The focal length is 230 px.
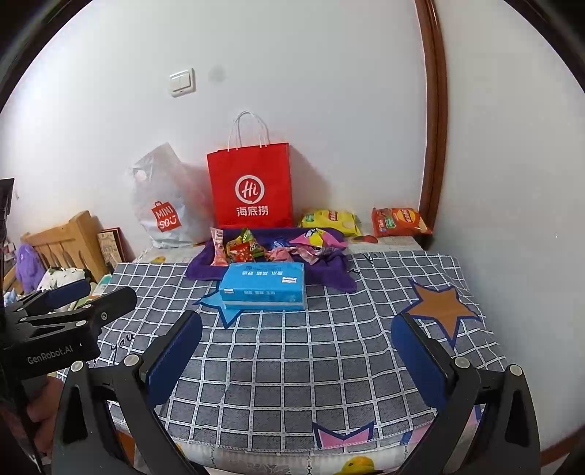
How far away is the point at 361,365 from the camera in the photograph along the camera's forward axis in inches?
11.67

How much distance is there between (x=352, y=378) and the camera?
281 millimetres

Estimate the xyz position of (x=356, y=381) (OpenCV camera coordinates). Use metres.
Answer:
(0.085, 0.190, 0.277)

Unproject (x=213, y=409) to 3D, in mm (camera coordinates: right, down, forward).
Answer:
(-116, 223, 240)

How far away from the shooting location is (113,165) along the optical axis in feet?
2.087

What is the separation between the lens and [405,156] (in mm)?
641

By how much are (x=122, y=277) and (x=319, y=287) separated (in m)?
0.541

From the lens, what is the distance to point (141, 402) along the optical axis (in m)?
0.043

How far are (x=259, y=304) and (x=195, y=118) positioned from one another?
600mm

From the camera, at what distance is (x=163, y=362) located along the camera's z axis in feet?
0.221

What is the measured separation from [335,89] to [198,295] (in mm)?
664

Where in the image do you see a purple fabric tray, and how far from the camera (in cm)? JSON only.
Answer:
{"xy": [199, 269], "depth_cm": 49.5}

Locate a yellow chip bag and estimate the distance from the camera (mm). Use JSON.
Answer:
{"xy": [331, 219], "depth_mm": 681}

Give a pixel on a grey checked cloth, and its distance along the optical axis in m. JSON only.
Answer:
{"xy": [311, 351], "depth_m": 0.329}

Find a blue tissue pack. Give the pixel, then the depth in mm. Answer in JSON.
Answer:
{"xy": [265, 287], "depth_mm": 394}

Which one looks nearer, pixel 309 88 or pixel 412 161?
pixel 309 88

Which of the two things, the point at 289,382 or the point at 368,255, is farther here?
the point at 368,255

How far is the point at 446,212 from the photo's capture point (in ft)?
2.001

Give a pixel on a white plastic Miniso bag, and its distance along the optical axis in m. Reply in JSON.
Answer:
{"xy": [165, 199], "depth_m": 0.567}

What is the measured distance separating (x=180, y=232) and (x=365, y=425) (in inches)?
26.46

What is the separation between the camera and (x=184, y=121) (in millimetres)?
578

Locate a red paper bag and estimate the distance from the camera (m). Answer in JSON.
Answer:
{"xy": [251, 186], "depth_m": 0.607}

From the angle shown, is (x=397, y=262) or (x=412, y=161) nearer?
(x=397, y=262)
